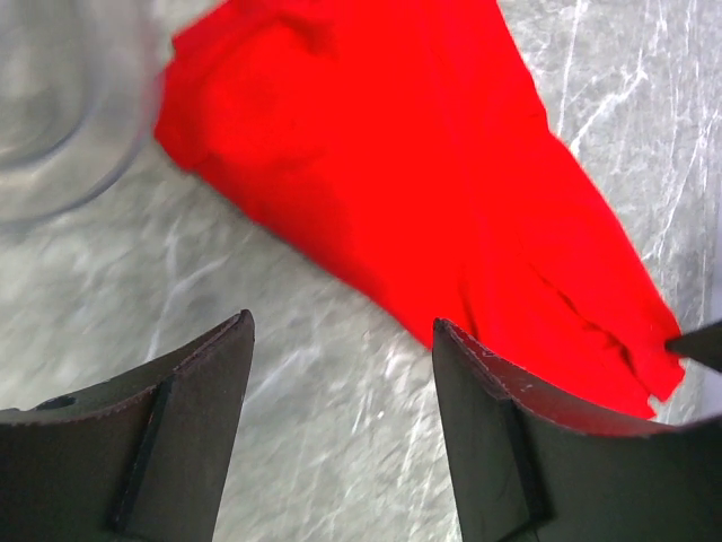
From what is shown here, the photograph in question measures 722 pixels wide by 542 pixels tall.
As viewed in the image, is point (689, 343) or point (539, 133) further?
point (689, 343)

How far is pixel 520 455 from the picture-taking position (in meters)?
0.068

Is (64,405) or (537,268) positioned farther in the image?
(537,268)

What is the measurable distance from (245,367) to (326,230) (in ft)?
0.393

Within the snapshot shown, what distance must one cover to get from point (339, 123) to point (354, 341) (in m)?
0.128

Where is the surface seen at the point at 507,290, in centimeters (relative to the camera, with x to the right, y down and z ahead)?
(11.1, 1.3, 33.1)

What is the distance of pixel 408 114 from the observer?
10.45 inches

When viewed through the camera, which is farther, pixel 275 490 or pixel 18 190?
pixel 275 490

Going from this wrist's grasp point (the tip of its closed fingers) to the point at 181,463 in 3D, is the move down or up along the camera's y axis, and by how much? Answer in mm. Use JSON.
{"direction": "down", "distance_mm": 22}

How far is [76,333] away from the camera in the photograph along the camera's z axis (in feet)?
0.617

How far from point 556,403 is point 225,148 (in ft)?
0.599

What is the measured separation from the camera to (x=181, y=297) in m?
0.211

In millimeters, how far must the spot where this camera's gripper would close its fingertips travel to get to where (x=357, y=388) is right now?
139

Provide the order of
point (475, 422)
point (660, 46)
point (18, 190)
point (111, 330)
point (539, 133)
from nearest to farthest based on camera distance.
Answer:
1. point (475, 422)
2. point (18, 190)
3. point (111, 330)
4. point (539, 133)
5. point (660, 46)

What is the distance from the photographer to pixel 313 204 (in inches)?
9.36

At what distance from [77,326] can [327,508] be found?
18.2cm

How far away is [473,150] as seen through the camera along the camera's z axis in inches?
11.83

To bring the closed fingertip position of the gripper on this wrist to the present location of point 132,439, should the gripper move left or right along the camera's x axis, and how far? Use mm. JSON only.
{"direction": "left", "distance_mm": 31}

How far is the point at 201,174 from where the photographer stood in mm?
209

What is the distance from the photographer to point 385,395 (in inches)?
11.46

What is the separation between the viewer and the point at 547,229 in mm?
350

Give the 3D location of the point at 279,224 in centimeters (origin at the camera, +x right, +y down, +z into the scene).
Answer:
(-4.2, -2.6, 23.2)

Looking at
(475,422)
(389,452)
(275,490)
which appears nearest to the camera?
(475,422)

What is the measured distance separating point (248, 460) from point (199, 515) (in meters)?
0.147

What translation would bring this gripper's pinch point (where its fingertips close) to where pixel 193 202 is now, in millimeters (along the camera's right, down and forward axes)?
(-73, -52, 60)

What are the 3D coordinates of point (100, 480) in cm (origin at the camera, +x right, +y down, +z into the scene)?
(-3.8, 3.0, 6.4)
